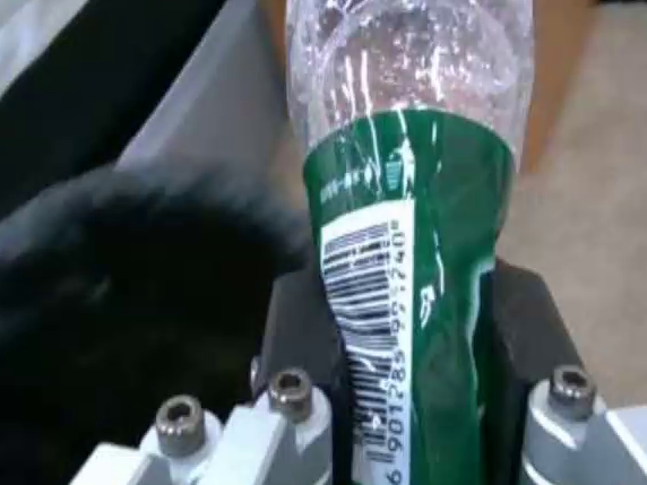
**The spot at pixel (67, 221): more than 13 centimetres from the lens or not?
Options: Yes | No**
Yes

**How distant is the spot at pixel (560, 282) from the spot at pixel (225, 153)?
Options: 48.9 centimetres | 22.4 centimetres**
48.9 centimetres

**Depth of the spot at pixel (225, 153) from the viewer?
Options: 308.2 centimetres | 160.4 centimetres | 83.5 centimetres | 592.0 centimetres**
83.5 centimetres

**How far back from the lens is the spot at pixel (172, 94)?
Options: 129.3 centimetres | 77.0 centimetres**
77.0 centimetres

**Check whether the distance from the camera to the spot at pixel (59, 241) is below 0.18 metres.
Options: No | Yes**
No

